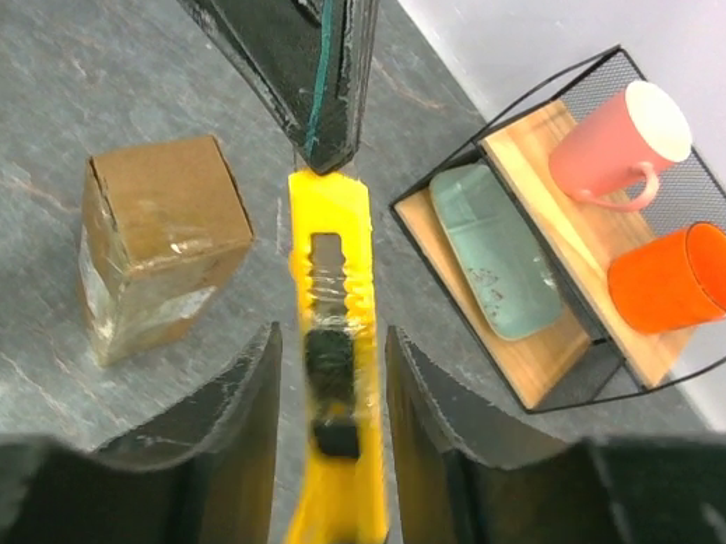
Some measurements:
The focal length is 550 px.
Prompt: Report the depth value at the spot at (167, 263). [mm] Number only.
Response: 278

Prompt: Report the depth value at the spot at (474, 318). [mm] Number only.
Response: 652

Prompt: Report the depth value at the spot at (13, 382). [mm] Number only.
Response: 421

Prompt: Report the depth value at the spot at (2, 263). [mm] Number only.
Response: 444

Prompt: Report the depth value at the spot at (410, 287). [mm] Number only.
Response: 638

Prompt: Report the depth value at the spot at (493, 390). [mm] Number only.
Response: 645

